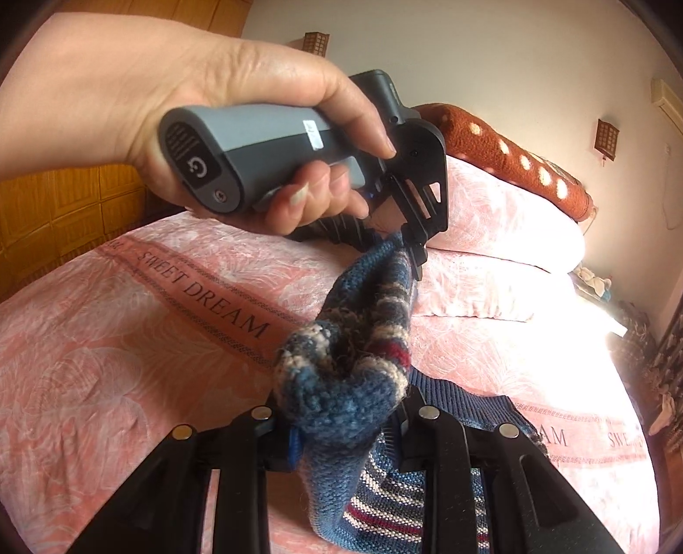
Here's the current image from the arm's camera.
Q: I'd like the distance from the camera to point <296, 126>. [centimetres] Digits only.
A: 7.9
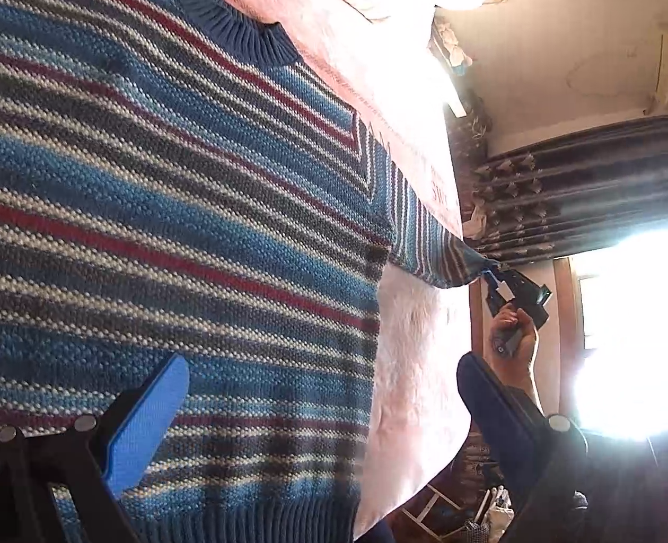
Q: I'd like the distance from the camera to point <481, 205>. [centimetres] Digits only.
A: 243.9
